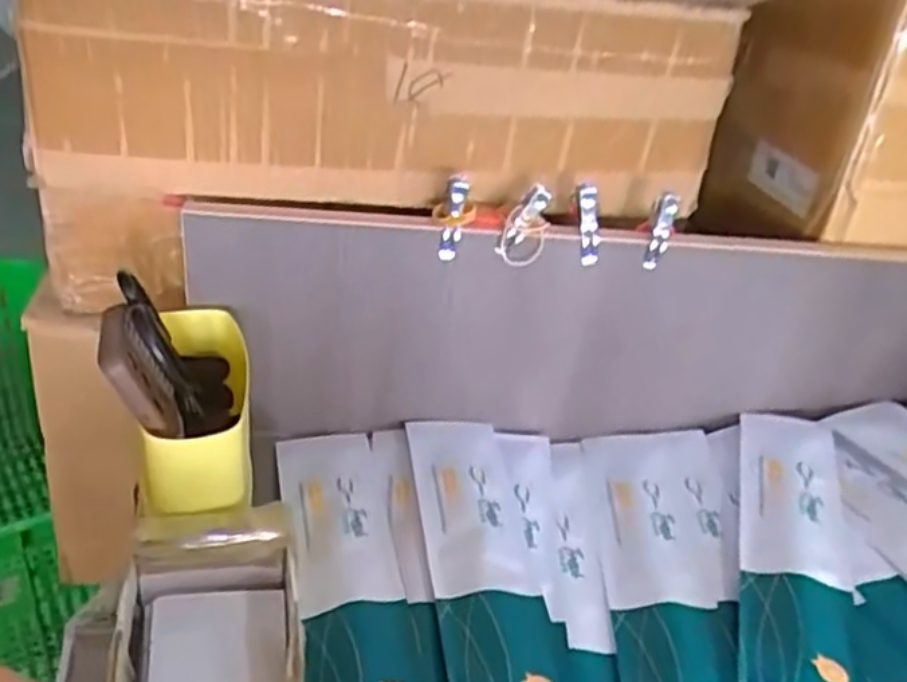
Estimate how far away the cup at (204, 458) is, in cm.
59.1
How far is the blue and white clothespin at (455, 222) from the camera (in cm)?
62.5
